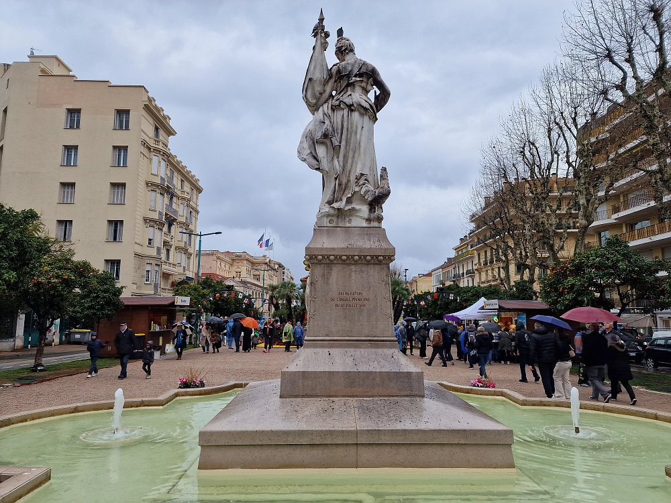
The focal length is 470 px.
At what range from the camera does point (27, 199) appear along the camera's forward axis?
1597 inches

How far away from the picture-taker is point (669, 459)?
5.48 m

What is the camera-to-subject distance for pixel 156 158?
4509 cm

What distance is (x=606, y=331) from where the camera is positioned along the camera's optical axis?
1181cm

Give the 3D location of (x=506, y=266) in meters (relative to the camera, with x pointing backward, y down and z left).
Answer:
(-38.03, 1.21, -13.71)

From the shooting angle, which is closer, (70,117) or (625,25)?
(625,25)

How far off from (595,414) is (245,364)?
46.7 ft

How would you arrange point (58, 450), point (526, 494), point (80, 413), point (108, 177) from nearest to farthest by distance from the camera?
point (526, 494), point (58, 450), point (80, 413), point (108, 177)

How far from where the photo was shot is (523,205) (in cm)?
3006

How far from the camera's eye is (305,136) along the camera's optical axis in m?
8.03

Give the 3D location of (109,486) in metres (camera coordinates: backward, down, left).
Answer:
(-4.42, 2.19, 2.11)

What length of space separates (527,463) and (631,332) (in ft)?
79.7

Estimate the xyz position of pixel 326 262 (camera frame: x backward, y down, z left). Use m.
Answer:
(-6.92, 0.16, 0.13)

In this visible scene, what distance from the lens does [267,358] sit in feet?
75.5

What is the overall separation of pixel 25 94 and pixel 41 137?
4092 mm

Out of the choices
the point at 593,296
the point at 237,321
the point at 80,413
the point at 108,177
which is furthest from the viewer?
the point at 108,177

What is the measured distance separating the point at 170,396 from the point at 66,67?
47.3 metres

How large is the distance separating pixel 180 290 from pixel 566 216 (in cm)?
2667

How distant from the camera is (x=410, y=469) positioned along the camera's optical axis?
4.67 metres

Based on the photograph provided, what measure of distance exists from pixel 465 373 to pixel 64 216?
124ft

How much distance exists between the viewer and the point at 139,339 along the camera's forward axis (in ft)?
73.3

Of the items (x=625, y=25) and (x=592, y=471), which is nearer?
(x=592, y=471)

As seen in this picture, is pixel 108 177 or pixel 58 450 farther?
pixel 108 177
